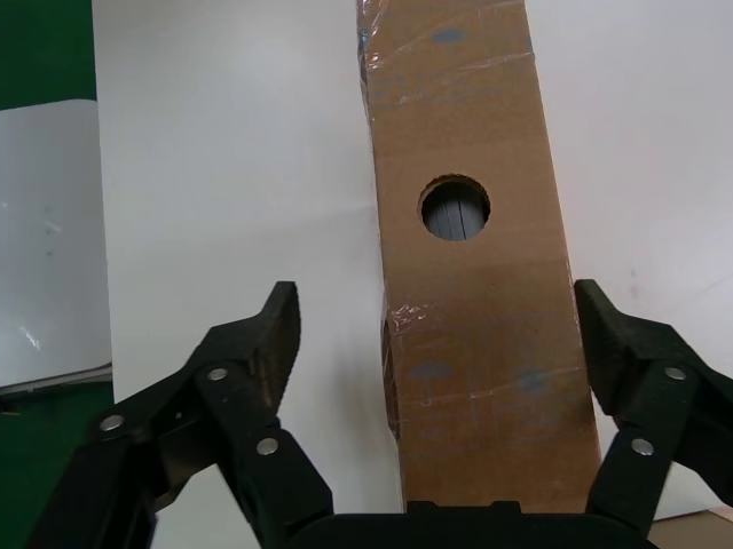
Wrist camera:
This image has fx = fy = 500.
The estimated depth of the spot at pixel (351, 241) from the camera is 38 centimetres.
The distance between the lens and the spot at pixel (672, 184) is 37 centimetres.
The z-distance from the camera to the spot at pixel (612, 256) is 36 centimetres.
